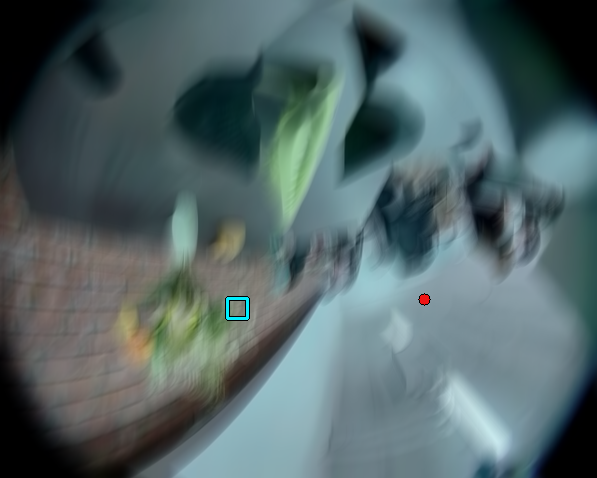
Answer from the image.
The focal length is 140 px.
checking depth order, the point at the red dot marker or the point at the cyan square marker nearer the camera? The point at the cyan square marker.
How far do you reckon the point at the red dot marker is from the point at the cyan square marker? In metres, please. Around 5.134 m.
